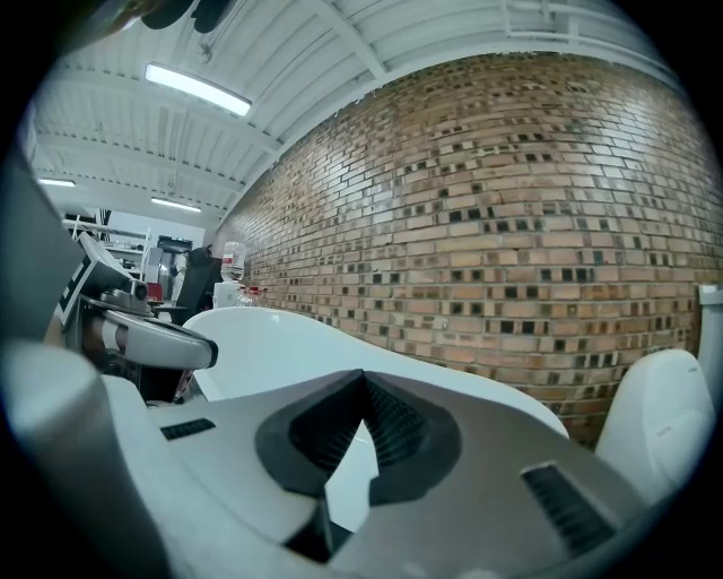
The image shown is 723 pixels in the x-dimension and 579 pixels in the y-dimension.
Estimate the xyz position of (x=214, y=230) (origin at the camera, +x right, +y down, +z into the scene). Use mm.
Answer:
(-4093, -1553, 3732)

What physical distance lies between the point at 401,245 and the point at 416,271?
13.4 cm

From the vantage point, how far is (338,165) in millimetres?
1015

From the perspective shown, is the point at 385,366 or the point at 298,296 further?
the point at 298,296

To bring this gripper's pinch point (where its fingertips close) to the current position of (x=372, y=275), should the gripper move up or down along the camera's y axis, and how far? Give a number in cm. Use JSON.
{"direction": "up", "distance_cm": 10.4}

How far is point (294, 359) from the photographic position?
0.821 meters

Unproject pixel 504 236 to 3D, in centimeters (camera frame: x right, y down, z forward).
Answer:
(50.4, -17.4, 48.9)

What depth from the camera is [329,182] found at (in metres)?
1.046

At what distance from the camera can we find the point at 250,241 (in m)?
1.844

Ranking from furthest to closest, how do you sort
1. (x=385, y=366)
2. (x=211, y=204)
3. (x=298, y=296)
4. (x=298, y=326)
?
(x=211, y=204), (x=298, y=296), (x=298, y=326), (x=385, y=366)

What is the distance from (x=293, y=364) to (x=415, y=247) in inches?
32.38

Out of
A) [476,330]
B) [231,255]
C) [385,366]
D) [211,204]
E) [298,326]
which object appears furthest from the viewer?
[211,204]

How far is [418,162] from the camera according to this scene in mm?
690

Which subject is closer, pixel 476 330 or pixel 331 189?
pixel 476 330

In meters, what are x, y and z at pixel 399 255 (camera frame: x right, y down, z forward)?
(0.162, -0.136, 0.725)

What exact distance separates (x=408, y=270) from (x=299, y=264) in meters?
0.776

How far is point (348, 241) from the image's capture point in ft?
2.950

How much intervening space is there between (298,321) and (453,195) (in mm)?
986

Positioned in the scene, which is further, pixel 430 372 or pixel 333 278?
pixel 333 278

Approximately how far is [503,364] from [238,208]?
372.3 centimetres

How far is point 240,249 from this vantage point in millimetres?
1584

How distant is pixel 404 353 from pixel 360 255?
504 mm

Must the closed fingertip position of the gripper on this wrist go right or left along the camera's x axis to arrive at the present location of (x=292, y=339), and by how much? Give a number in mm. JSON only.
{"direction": "left", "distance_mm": 370}

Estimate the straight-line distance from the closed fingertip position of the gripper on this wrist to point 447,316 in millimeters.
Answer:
590

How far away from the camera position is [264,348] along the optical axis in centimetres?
77.0

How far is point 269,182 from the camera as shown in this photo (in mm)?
1730

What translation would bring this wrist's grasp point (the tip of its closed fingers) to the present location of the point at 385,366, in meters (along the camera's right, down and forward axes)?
(0.106, 0.281, 0.558)
